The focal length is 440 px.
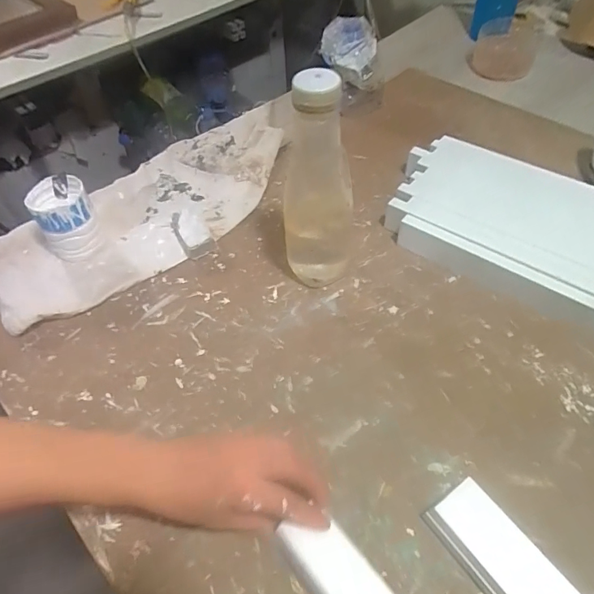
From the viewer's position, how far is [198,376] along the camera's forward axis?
1.457 ft

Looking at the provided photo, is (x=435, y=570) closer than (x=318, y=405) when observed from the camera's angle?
Yes

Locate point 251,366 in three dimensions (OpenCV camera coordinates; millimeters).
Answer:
(-47, 72, 451)

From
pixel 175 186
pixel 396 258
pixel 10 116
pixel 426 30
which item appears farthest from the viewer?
pixel 10 116

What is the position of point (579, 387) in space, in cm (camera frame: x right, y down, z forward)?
(27.4, 8.7, 42.2)

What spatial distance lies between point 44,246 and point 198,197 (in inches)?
8.31

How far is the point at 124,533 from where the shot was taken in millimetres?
356

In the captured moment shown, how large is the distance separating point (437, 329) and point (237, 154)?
0.41 meters

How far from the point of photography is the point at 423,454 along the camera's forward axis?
0.39 m

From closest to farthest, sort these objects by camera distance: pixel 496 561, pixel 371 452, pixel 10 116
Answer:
pixel 496 561
pixel 371 452
pixel 10 116

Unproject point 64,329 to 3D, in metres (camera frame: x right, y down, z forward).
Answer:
(-0.262, 0.037, 0.491)

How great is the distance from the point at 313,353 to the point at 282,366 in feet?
0.12

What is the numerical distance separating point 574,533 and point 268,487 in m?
0.25

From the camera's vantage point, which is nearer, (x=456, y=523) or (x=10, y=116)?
(x=456, y=523)

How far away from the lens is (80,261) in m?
0.56

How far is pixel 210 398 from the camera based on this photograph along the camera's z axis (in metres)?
0.43

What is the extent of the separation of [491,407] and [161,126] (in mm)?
1343

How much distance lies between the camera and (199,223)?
1.798 feet

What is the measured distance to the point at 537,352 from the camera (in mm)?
448

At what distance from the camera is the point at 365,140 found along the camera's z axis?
0.69 m

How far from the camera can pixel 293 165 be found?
410 millimetres

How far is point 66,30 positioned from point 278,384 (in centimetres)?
114.0

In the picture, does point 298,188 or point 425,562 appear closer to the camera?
point 425,562
